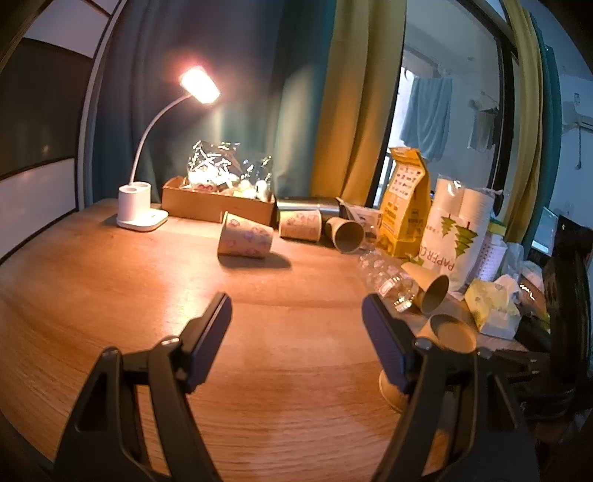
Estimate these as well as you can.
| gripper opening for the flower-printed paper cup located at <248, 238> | 58 mm |
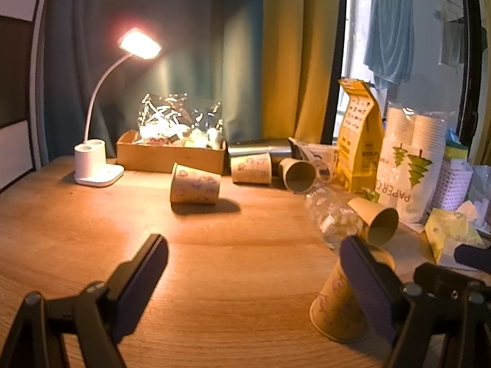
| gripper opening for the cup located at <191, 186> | 82 mm |
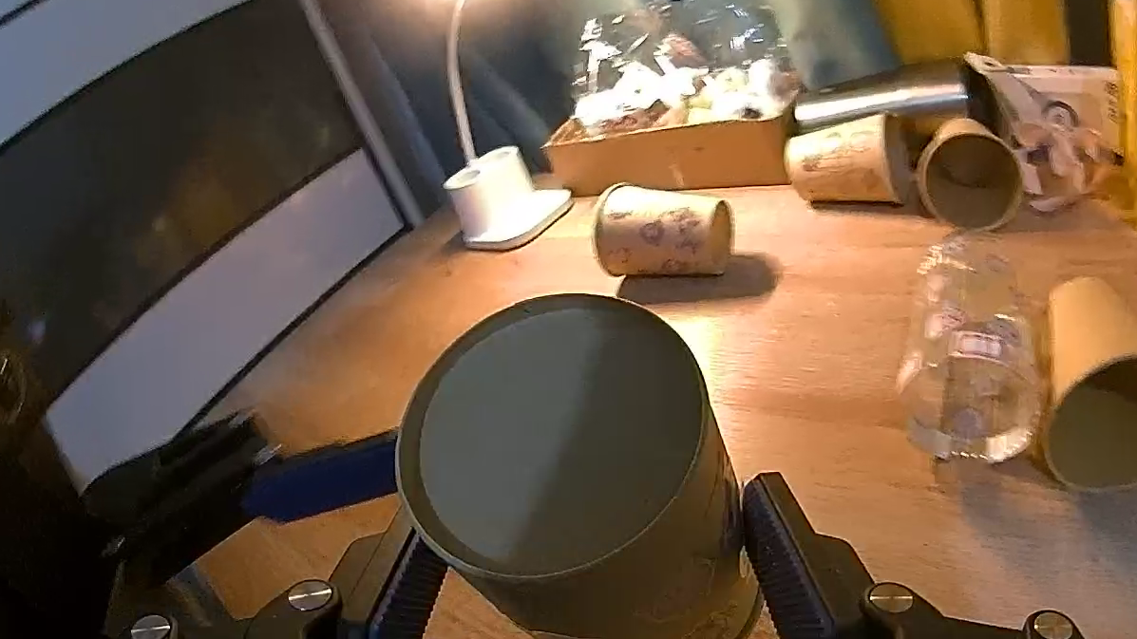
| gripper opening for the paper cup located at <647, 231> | 59 mm |
